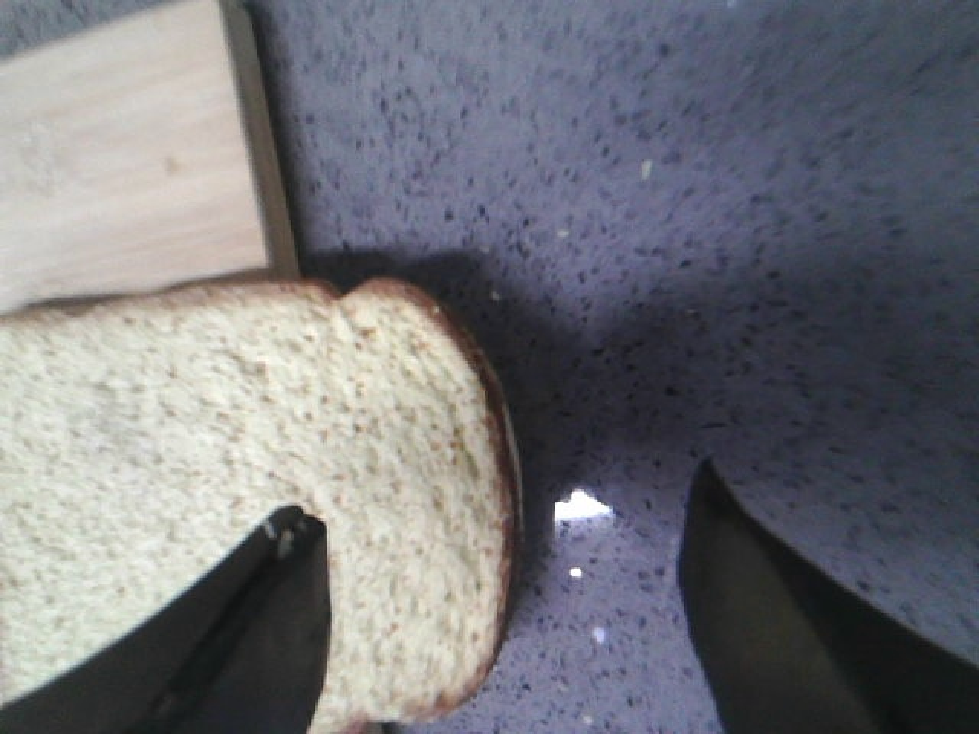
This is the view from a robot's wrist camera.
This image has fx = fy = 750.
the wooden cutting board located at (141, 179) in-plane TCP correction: left by 0.097 m / up by 0.042 m
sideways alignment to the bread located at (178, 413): left by 0.082 m
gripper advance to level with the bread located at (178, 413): 0.078 m
